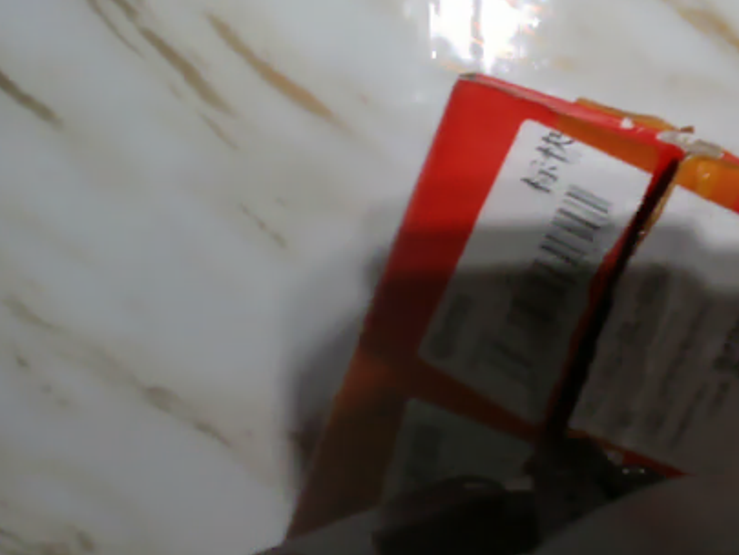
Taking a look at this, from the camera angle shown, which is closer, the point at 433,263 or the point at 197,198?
the point at 433,263

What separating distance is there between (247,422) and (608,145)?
24.7cm

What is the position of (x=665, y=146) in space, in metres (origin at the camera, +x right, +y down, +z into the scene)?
(0.081, -0.036, 0.221)

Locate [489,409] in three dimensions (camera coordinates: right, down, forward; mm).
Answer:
(34, 37, 230)

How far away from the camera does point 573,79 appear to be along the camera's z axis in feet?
1.181

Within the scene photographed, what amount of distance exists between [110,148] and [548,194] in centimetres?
23.4

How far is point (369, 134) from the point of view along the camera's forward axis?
37.2 cm

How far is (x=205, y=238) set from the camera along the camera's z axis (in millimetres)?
387

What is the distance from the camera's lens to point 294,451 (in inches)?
15.90

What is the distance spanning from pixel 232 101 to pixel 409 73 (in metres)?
0.080

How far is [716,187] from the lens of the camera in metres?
0.223

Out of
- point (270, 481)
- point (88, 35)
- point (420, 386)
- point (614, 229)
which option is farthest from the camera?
point (270, 481)

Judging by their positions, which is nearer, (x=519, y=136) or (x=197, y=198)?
(x=519, y=136)

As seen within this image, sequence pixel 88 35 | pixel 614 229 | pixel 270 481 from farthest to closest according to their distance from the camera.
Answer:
pixel 270 481 > pixel 88 35 > pixel 614 229

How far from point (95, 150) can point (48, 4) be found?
0.215 feet

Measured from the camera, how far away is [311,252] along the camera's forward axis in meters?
0.385

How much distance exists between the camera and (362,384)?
24.6 cm

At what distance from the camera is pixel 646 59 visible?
0.356 metres

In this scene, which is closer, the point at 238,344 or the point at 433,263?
the point at 433,263

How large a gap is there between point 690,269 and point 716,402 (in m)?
0.041

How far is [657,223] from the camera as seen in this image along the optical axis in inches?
8.83

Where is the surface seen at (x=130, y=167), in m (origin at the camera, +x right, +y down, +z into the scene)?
(-0.108, -0.050, 0.384)

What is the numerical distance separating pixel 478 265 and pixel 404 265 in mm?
22
